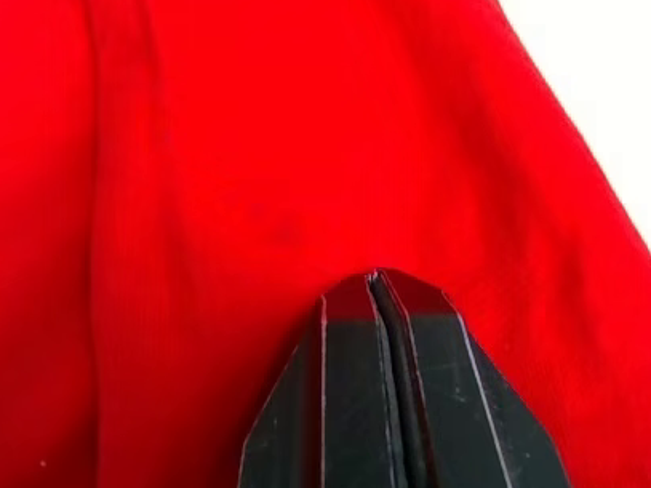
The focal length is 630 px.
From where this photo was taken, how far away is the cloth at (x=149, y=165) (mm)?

Around 99 mm

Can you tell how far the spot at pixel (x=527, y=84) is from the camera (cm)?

Around 10.9 cm

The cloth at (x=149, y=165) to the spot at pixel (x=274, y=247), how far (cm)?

Around 2.4 cm

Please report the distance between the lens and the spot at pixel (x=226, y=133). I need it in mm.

Around 107 mm

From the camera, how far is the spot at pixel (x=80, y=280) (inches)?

Around 3.7 in

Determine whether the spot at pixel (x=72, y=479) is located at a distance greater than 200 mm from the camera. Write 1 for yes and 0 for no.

0

